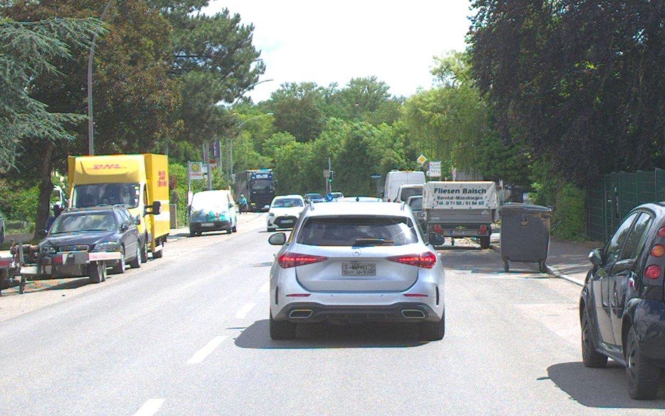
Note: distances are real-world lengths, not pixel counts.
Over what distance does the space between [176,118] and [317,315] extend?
48.2 m

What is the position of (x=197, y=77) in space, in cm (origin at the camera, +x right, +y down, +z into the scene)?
(-487, -469, 6630)

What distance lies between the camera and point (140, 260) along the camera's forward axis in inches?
1552

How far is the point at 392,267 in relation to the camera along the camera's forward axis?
1782cm

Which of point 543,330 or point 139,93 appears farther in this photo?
point 139,93

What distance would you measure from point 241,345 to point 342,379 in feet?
12.1

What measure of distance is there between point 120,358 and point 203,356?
83 cm

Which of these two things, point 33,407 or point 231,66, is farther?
point 231,66

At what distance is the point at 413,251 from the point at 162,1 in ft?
172

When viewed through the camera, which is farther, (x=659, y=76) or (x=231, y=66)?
(x=231, y=66)

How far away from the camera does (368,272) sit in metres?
17.8

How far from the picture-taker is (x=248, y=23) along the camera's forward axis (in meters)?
74.1

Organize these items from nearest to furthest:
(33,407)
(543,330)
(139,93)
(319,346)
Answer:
(33,407), (319,346), (543,330), (139,93)

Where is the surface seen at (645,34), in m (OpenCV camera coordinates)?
(6.78, -3.72, 39.45)

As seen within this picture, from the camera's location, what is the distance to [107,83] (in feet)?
202

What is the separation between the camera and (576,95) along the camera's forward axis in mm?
44766

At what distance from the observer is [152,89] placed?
65296mm

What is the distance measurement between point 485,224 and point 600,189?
15.0 ft

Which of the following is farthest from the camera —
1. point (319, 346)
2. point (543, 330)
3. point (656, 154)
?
point (656, 154)

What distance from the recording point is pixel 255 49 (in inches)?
2926

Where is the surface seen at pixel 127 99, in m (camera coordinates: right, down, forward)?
(-7.23, -3.80, 64.95)

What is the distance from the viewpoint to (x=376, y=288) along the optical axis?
17648 millimetres

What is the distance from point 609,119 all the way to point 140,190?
40.4 ft
